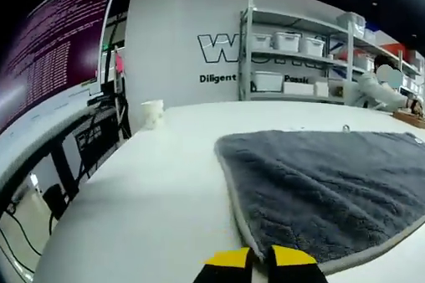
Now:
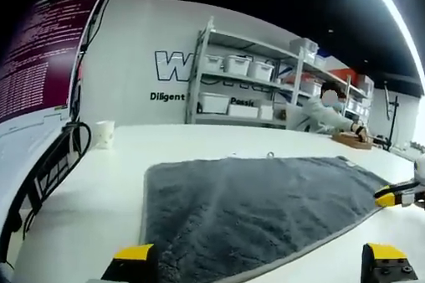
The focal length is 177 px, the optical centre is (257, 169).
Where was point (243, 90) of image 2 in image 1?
[295, 67]
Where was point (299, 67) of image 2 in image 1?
[350, 42]
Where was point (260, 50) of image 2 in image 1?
[308, 26]
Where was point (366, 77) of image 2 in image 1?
[416, 53]
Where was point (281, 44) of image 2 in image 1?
[328, 19]
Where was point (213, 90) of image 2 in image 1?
[265, 69]
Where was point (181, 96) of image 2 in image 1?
[233, 77]
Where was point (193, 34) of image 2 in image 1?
[235, 15]
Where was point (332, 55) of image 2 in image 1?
[380, 30]
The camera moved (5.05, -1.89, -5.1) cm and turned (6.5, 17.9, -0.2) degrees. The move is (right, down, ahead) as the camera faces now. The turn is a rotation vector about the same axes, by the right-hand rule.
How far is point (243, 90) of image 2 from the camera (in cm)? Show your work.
In image 1: (295, 67)
Lens distortion: too large to triangulate
Estimated depth ~ 278.8 cm
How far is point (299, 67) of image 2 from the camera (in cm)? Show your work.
In image 1: (350, 42)
Lens distortion: too large to triangulate
Estimated depth ~ 243.2 cm
